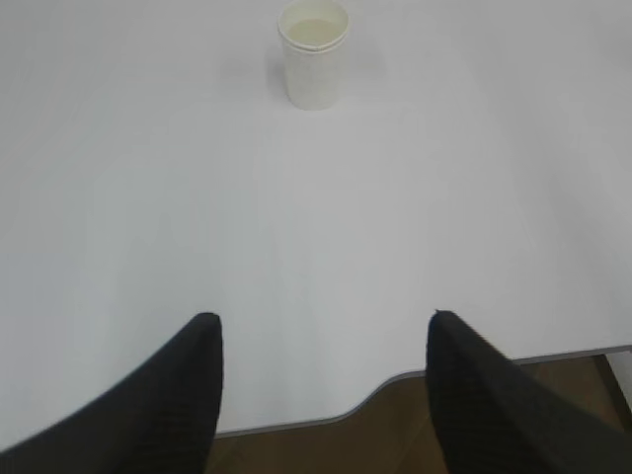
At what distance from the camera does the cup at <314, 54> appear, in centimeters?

44.0 cm

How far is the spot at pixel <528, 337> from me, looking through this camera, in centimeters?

37.6 cm

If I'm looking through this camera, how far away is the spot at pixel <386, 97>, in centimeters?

51.9 cm

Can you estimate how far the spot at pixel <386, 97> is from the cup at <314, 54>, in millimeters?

112 mm

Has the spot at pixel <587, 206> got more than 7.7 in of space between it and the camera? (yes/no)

Yes

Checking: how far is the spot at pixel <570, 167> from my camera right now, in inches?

18.4 in

